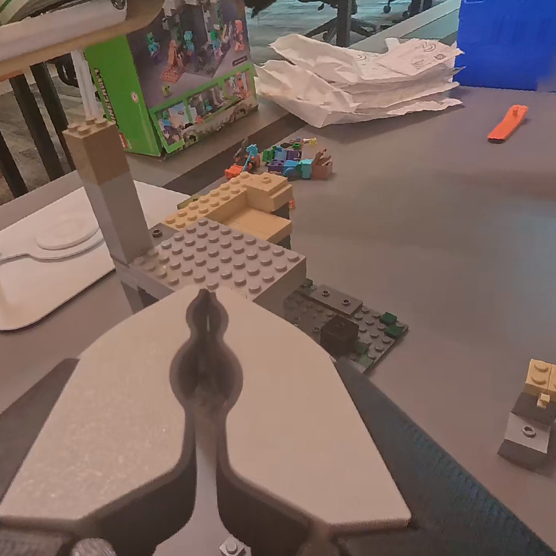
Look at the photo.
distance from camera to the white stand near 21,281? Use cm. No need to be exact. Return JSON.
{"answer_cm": 34}
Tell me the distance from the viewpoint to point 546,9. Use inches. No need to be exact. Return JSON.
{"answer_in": 21}
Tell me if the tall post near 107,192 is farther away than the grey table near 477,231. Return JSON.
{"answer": false}
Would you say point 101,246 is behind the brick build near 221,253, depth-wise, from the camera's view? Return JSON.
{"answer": true}
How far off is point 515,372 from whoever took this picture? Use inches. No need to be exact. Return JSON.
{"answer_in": 10}
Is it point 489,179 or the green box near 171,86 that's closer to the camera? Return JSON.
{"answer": "point 489,179"}
